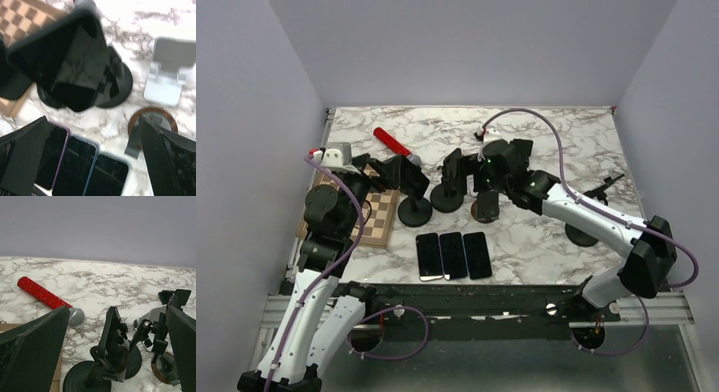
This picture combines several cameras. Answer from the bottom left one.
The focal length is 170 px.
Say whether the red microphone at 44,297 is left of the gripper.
yes
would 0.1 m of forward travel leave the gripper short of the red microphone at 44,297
yes
